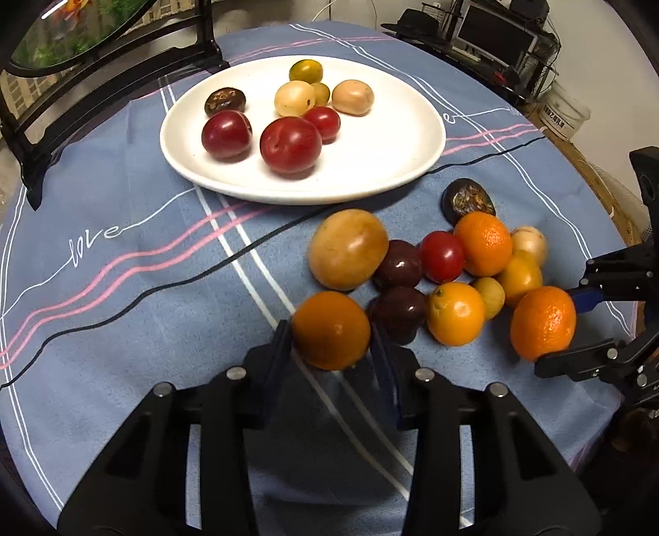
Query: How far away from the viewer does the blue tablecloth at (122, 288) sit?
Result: 125 millimeters or so.
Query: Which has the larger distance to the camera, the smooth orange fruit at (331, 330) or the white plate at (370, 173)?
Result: The more distant is the white plate.
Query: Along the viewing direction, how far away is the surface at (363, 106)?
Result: The depth is 210 millimeters.
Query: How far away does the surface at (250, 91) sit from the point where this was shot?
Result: Its depth is about 225 millimeters.
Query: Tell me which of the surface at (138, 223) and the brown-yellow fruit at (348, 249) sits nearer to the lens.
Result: The brown-yellow fruit at (348, 249) is nearer the lens.
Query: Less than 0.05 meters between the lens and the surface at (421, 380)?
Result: No
